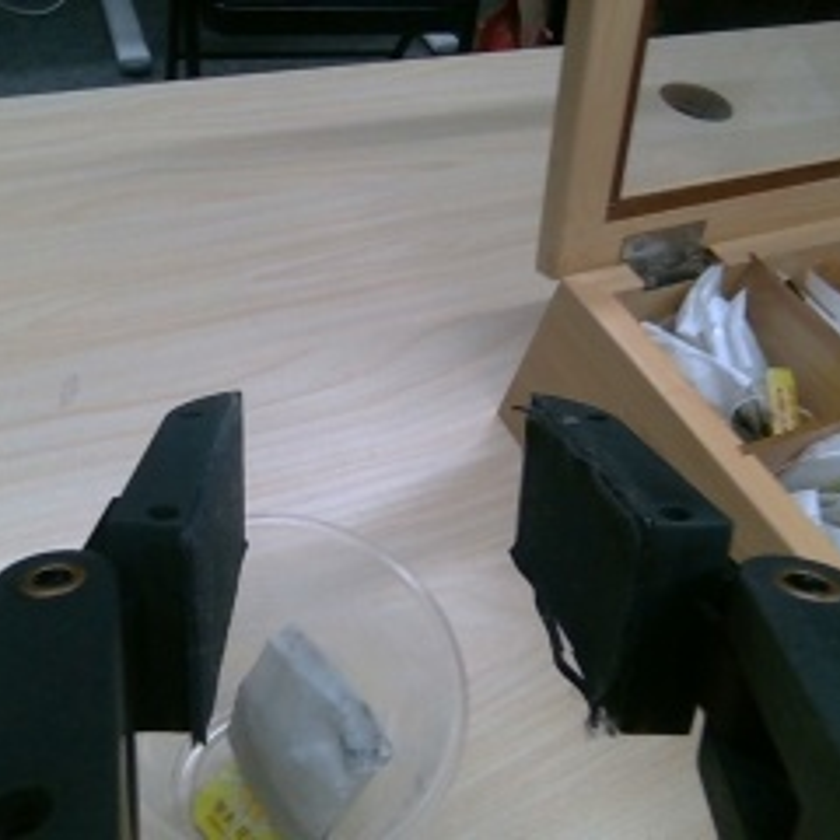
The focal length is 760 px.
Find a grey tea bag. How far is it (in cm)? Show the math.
Location: (309, 726)
Edge pixels: (242, 682), (356, 795)
Size in the image = √((356 - 242)² + (795 - 682)²) = 161 px
Physical size ≈ 3.8 cm
Distance = focal length · physical size / size in the image = 760 · 3.8 / 161 = 17.9 cm
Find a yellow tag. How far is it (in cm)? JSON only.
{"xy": [229, 806], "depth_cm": 20.7}
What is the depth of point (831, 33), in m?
0.28
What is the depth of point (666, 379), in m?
0.23
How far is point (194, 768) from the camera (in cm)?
21.3
